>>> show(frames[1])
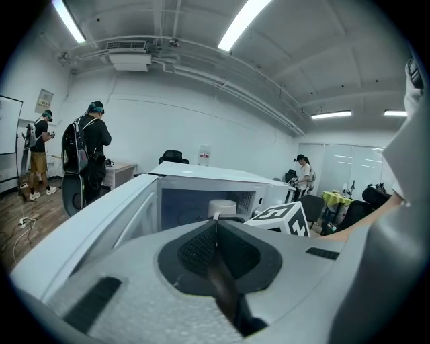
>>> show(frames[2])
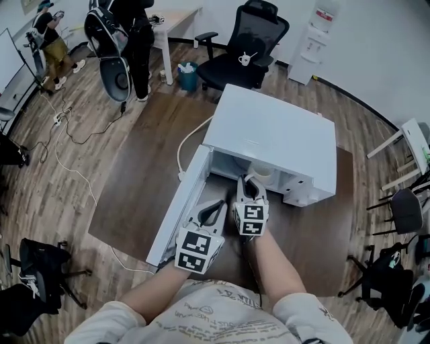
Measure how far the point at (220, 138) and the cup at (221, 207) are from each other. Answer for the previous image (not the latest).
approx. 7.8 feet

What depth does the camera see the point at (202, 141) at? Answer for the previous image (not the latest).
approx. 7.6 feet

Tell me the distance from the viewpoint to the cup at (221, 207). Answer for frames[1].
approx. 0.8 feet

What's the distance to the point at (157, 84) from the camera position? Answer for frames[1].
approx. 5.6 feet

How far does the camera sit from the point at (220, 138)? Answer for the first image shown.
approx. 8.1 feet

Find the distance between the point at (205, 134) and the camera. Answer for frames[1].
approx. 7.6 feet

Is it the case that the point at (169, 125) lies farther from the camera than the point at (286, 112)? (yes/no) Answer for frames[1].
no

